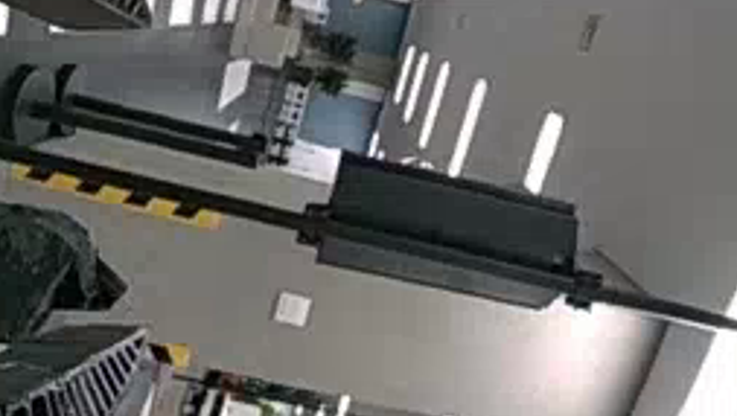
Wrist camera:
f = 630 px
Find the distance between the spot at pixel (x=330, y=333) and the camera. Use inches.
About 97.9 inches.

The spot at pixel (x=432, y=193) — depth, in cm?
Looks like 173.4 centimeters.

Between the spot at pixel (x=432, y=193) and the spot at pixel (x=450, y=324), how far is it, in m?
Straight line: 0.918 meters.

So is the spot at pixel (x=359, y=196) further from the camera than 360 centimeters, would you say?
no

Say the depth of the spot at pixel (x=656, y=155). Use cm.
Around 296.3 centimeters.

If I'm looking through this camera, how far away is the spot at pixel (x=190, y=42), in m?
About 4.367 meters from the camera.

